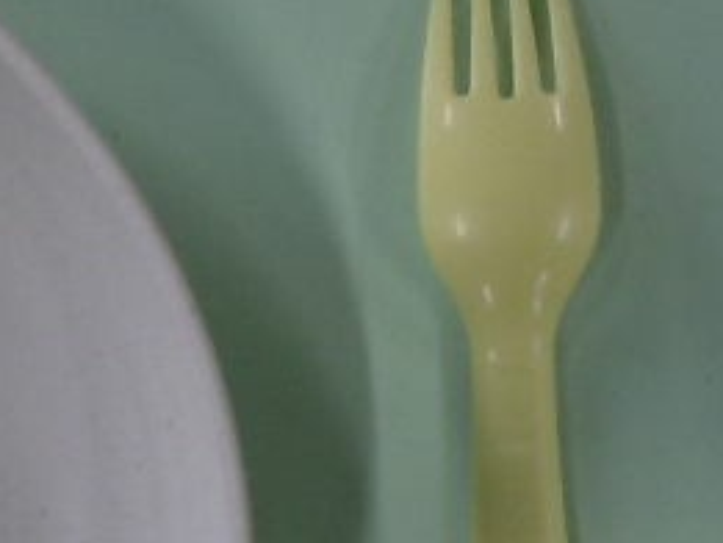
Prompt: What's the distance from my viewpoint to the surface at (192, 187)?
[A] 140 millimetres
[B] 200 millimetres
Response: B

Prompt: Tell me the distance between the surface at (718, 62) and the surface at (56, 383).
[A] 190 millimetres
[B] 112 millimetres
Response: B

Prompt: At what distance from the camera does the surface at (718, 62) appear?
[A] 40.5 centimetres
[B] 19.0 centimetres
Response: B

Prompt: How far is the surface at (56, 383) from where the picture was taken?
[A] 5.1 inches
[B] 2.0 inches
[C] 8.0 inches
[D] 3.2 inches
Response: C

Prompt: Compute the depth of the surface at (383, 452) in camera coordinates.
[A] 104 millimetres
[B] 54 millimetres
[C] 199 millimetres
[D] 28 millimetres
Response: C

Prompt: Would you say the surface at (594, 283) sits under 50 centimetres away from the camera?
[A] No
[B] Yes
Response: B

